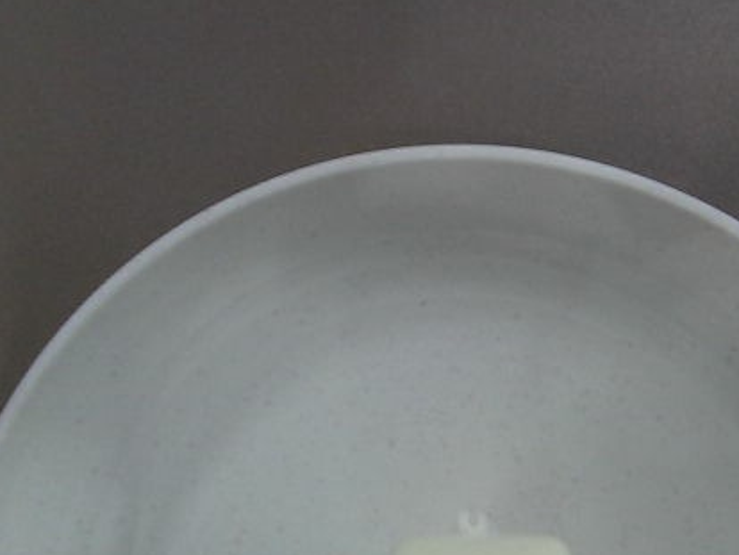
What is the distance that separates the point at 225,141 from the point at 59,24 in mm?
50

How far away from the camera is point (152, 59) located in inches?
7.82

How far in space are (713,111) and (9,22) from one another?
0.543 ft

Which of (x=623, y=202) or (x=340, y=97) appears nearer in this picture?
(x=623, y=202)

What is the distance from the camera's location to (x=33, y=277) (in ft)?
0.645

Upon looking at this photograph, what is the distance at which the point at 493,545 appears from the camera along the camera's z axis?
0.135 metres

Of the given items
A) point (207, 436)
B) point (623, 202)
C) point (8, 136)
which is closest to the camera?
point (623, 202)

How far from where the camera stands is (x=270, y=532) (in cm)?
17.9

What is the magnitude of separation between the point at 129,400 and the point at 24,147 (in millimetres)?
69

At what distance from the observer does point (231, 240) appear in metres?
0.167

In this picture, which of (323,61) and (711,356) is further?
(323,61)

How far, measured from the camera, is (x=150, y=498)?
0.587 feet

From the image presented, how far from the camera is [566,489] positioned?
0.172m

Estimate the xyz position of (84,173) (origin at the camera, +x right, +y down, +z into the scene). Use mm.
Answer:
(-66, -24, 198)

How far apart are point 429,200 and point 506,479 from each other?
0.062 metres

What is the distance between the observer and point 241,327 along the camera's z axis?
17.8 centimetres

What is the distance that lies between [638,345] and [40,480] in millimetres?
126

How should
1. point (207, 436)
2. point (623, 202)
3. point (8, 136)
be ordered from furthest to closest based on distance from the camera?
point (8, 136) → point (207, 436) → point (623, 202)

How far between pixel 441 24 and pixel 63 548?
0.141 metres

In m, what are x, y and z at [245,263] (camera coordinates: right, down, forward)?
(-0.025, -0.003, 0.172)

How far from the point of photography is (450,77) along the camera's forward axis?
190 millimetres

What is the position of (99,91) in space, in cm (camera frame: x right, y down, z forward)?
(-6.3, -4.3, 19.9)
